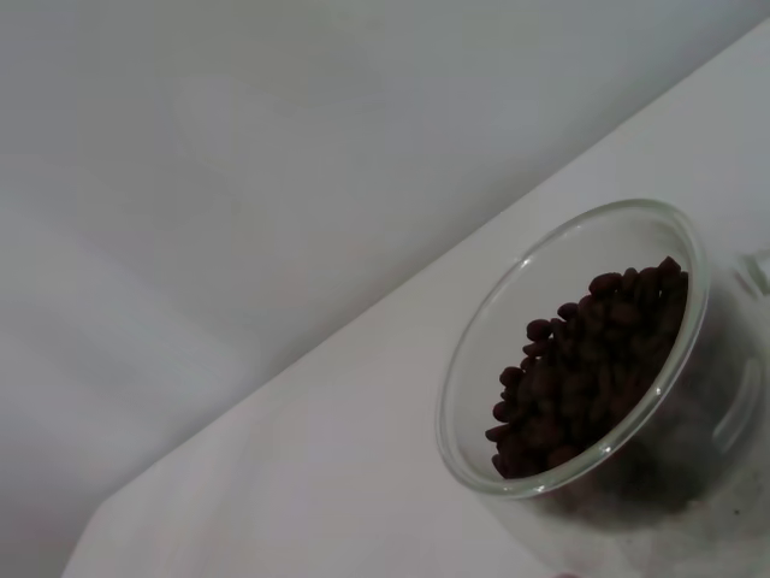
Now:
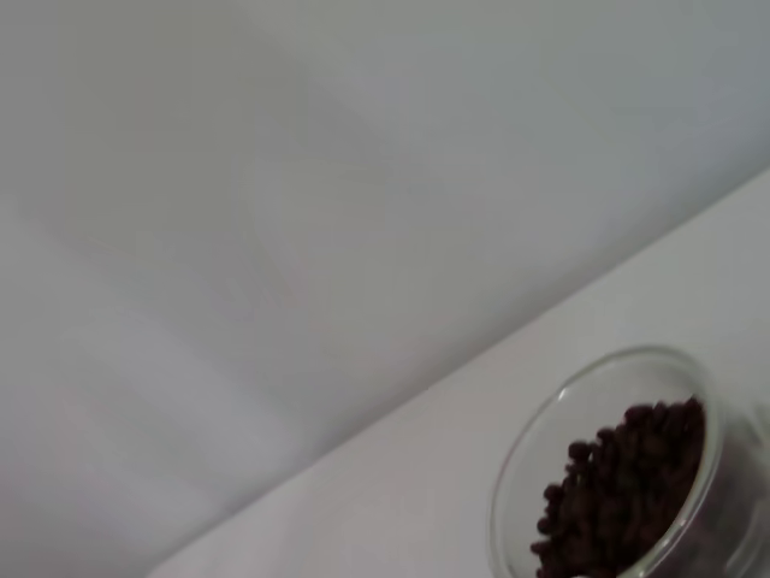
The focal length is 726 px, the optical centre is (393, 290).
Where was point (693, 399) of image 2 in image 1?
[669, 260]
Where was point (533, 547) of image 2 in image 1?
[489, 433]
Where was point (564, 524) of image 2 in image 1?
[524, 405]
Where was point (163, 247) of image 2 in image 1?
[79, 153]
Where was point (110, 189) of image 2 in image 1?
[14, 86]
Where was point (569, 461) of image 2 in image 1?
[528, 343]
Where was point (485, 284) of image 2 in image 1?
[434, 187]
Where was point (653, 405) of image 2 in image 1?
[622, 273]
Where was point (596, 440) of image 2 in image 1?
[557, 317]
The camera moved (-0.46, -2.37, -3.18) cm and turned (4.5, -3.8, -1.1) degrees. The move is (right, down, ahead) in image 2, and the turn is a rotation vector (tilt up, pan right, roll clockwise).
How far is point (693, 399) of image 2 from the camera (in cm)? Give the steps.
Match in image 1: (669, 260)
Lens distortion: small
With the camera's turn undone = (669, 260) rotated by (-4.5, 3.8, 1.1) degrees = (726, 323)
Shift in y = 323 - 399 = -76 px
Pixels from centre = 323 - 290 = 33 px
Depth = (focal length * move down - pixels from centre * move ahead) / shift = (726 * (-2.37) - 33 * (-3.18)) / (-76) = (-1720.62 - (-104.94)) / (-76) = -1615.68 / (-76) = 21.3 cm
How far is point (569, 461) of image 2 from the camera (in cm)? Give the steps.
Match in image 1: (528, 343)
Lens distortion: small
With the camera's turn undone = (528, 343) rotated by (-4.5, 3.8, 1.1) degrees = (578, 405)
Shift in y = 405 - 461 = -56 px
Pixels from centre = 405 - 290 = 115 px
Depth = (focal length * move down - pixels from centre * move ahead) / shift = (726 * (-2.37) - 115 * (-3.18)) / (-56) = (-1720.62 - (-365.7)) / (-56) = -1354.92 / (-56) = 24.2 cm
